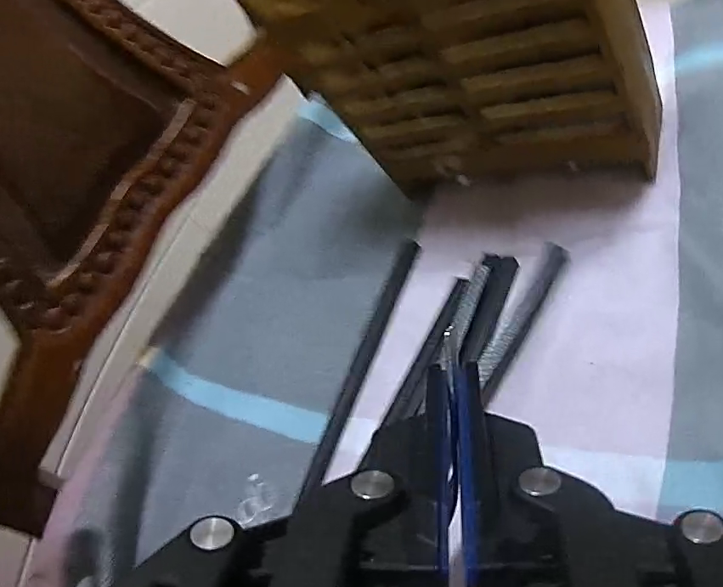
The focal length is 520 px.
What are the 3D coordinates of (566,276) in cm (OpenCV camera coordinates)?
(7.9, -0.6, 19.1)

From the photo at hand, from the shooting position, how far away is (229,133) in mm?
319

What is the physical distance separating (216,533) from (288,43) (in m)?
0.20

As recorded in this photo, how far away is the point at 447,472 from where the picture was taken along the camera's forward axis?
0.09 metres

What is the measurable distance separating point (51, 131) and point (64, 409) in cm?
15.0

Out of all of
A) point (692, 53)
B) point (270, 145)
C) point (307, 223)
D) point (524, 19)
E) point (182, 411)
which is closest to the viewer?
point (524, 19)

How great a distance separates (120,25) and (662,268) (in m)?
0.32

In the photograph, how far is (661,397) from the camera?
0.463 ft

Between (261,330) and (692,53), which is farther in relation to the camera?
(261,330)

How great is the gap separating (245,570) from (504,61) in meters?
0.18

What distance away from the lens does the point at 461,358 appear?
198 millimetres

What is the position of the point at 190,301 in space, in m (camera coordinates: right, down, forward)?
(-0.111, 0.006, 0.326)

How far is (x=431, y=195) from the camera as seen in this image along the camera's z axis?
0.896ft

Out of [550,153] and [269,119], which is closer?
[550,153]

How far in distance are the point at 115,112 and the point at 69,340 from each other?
0.431 ft

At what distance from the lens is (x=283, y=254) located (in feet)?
1.06

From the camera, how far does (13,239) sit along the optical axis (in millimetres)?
235

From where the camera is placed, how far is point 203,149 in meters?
0.31

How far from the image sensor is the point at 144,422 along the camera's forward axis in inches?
10.92

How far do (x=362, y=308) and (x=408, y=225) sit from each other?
0.05 metres

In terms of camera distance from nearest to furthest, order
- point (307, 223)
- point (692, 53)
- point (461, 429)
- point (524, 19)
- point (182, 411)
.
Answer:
point (461, 429), point (524, 19), point (692, 53), point (182, 411), point (307, 223)

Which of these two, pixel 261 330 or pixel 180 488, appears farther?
pixel 261 330

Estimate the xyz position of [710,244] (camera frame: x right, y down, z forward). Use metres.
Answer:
(0.123, -0.016, 0.155)
